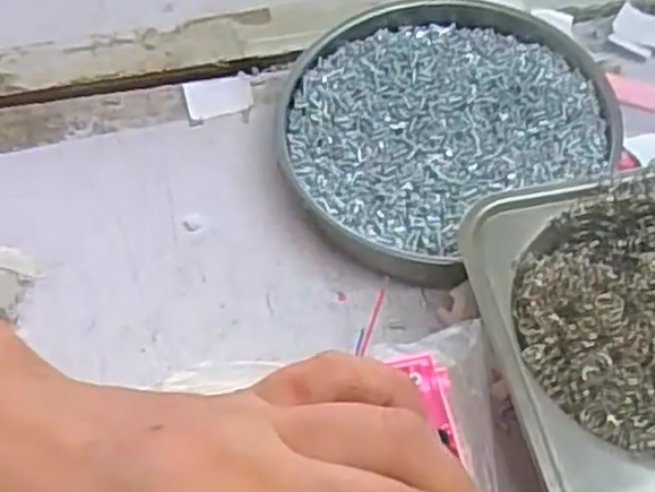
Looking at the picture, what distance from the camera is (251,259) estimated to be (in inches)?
13.36

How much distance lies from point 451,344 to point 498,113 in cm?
12.0

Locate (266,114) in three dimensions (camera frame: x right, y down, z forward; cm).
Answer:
(-2.7, -5.8, 38.0)

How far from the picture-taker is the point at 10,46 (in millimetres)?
399

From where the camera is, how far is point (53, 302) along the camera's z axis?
1.085 feet

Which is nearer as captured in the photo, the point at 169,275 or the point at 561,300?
the point at 561,300

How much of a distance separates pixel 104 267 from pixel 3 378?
0.423 ft

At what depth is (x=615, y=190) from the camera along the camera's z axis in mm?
297

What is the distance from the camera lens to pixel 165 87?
0.389 m

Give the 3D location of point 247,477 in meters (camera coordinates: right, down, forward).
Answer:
(-0.018, 0.051, 0.179)

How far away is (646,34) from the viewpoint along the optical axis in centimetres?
39.2

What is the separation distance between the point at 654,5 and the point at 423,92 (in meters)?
0.129

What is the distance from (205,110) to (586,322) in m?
0.199

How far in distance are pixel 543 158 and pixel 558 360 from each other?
10.0 centimetres

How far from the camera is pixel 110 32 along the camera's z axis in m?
0.401

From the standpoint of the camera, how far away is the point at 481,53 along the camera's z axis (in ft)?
1.209

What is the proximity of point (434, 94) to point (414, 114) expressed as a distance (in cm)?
1.3

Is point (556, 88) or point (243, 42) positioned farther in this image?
point (243, 42)

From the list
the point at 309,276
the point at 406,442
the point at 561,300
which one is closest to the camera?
the point at 406,442

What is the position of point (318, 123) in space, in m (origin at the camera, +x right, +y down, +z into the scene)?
(-0.004, -0.050, 0.353)

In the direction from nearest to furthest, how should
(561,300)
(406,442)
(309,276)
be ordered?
(406,442) → (561,300) → (309,276)

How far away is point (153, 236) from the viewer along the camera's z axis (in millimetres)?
345

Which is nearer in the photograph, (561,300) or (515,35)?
(561,300)
